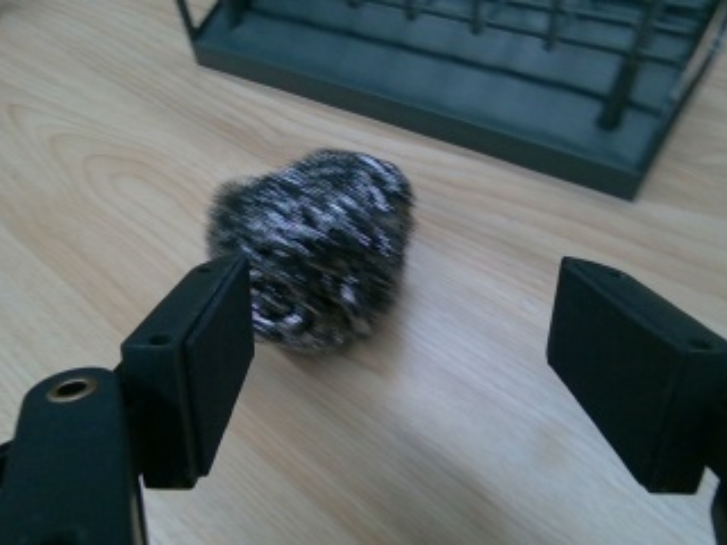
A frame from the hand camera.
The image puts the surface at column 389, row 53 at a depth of 22.6 cm.
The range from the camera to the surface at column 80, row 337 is 17.0 cm.
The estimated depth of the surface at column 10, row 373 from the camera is 16.3 cm.
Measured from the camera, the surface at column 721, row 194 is 18.8 cm away.
